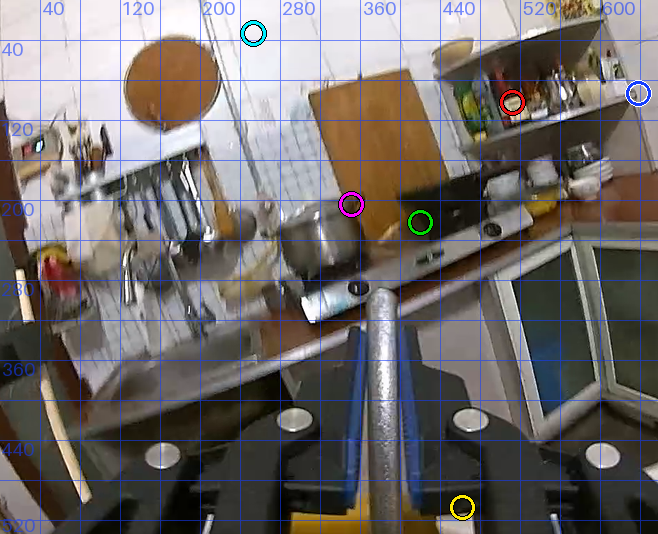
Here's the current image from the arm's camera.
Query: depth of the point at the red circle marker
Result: 139.1cm
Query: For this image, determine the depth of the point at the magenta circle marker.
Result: 119.1cm
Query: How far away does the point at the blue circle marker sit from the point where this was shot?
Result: 118.0cm
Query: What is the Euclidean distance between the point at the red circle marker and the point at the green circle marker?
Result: 57.2cm
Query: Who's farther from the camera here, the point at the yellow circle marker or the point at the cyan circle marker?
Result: the point at the cyan circle marker
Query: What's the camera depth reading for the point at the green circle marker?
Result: 145.4cm
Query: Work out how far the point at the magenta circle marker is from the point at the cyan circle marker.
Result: 82.5cm
